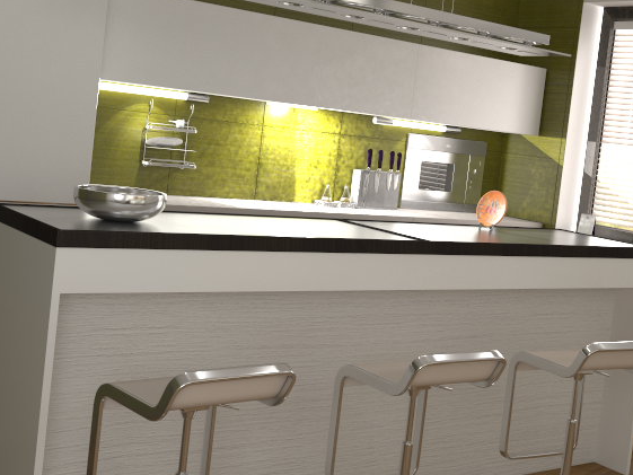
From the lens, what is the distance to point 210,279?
3430mm

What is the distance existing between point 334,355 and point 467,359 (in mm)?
892

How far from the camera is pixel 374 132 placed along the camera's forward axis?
596cm

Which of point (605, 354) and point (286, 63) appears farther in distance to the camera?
point (286, 63)

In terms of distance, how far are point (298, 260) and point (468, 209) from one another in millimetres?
3041

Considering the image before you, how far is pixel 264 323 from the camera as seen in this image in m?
3.82

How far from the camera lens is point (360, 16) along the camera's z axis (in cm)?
393

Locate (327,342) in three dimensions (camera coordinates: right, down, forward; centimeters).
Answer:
(5, 41, 400)

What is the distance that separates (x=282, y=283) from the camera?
359 cm

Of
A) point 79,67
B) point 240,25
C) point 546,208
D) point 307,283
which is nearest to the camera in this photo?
point 307,283

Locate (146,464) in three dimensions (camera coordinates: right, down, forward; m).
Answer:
(-0.59, 0.79, 3.64)

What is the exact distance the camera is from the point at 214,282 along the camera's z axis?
3441 millimetres

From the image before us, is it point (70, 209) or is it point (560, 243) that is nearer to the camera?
point (70, 209)

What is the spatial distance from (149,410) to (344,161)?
3.30 metres

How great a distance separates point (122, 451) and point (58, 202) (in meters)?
1.36

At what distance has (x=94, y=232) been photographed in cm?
318

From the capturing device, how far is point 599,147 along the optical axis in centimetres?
611

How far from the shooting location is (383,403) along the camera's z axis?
420 cm

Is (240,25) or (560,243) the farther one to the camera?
(240,25)

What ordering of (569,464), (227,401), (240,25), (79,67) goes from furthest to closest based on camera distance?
(240,25)
(79,67)
(569,464)
(227,401)

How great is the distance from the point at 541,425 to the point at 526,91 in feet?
7.50

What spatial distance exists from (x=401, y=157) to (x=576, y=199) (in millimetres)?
1208

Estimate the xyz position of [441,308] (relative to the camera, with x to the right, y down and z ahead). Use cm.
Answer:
(54, 31, 430)
